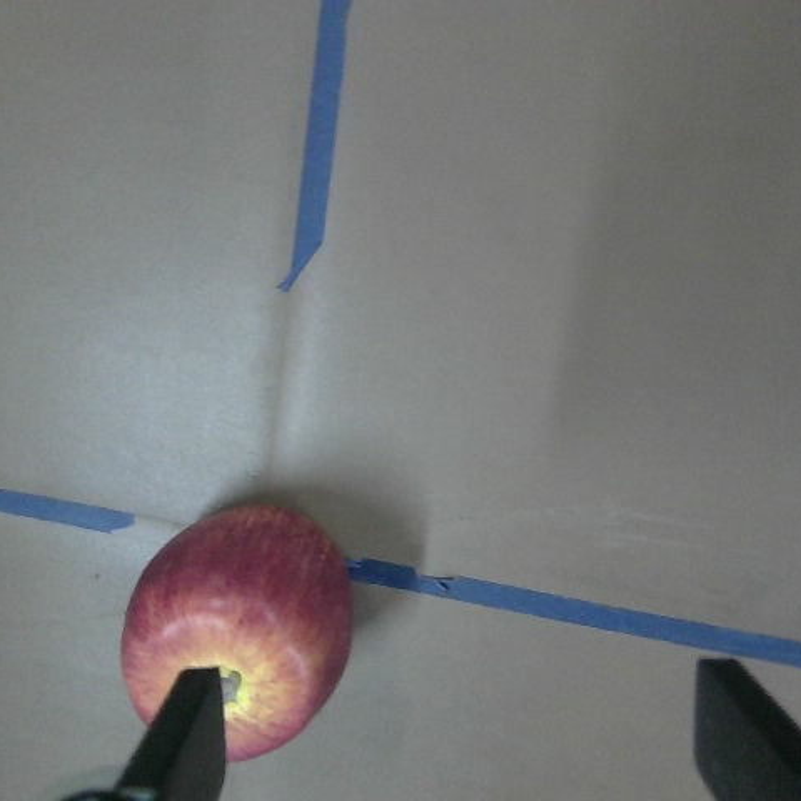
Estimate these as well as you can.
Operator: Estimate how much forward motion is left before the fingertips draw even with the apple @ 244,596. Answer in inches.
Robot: 3.0 inches.
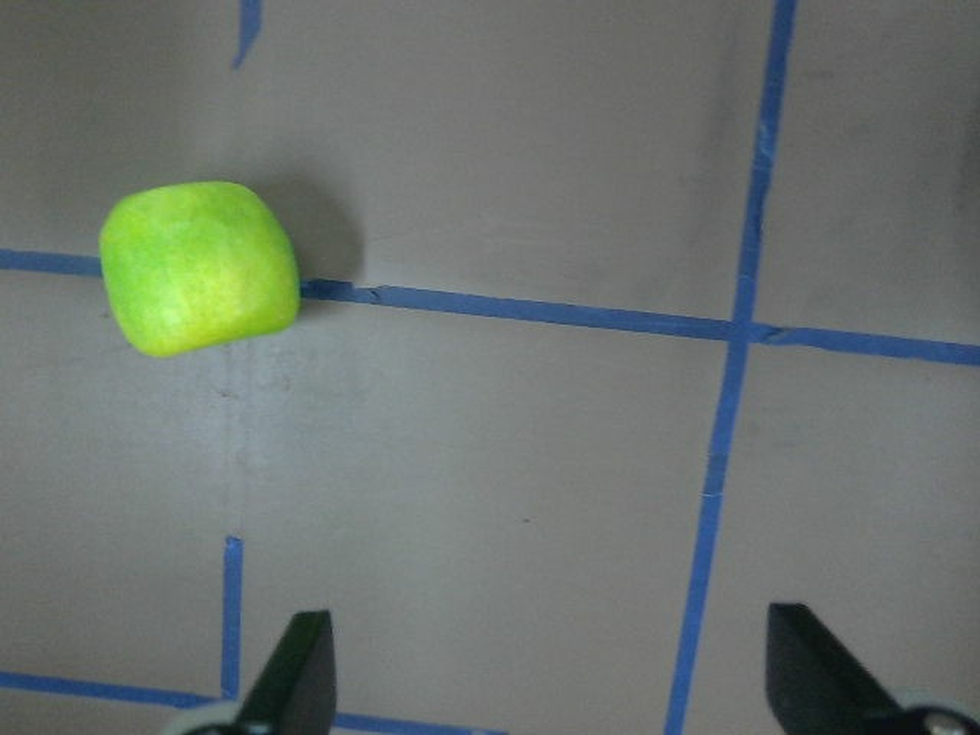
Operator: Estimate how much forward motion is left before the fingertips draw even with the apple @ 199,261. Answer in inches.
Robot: 5.5 inches.
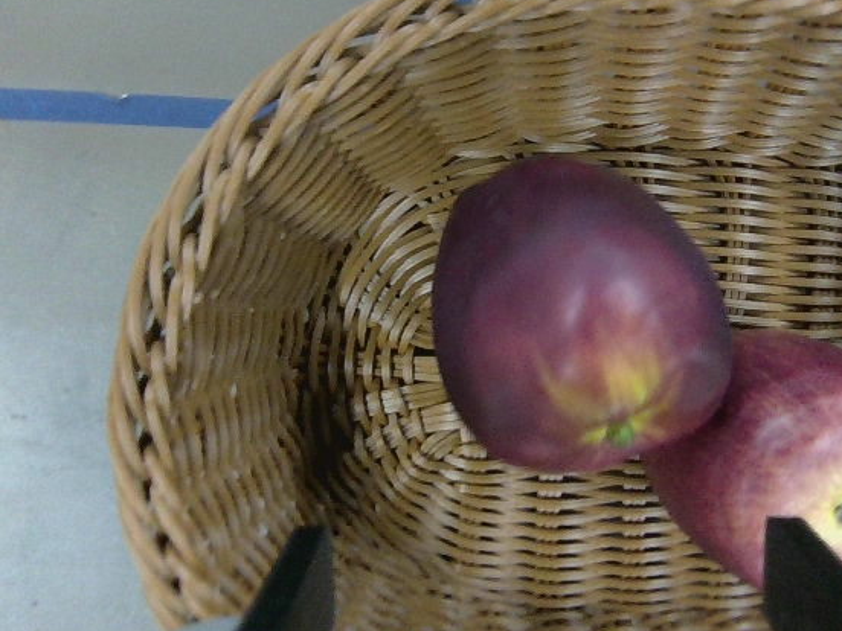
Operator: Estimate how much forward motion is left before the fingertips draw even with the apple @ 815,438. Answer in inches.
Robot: 1.0 inches.
